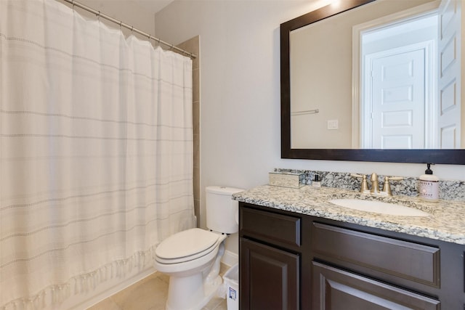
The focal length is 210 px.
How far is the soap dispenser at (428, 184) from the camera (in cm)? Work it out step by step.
Endpoints: (428, 163), (428, 201)
Actual span ≈ 17.9 cm
Span in the image = 201 − 163 = 38 px
Depth = focal length × actual span / span in the image = 210 × 17.9 / 38 = 98.9 cm
